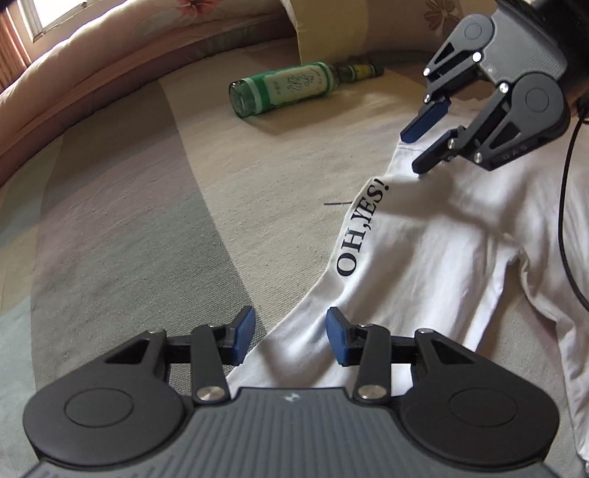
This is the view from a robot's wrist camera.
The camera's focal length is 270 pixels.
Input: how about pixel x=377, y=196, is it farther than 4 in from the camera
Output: yes
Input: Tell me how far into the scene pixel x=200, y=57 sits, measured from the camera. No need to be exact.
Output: 0.44 m
